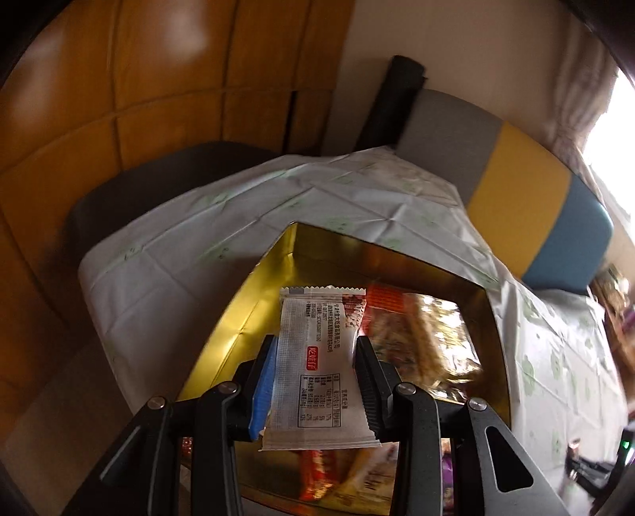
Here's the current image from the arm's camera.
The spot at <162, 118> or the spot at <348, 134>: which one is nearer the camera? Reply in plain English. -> Of the two, the spot at <162, 118> and the spot at <348, 134>, the one nearest the camera is the spot at <162, 118>.
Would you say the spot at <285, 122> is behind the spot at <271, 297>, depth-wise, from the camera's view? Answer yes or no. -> yes
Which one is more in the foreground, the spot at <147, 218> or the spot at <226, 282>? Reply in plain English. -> In the depth comparison of the spot at <147, 218> and the spot at <226, 282>, the closer one is the spot at <226, 282>.
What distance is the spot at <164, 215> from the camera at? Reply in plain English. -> The range from the camera to the spot at <164, 215> is 33.7 centimeters.
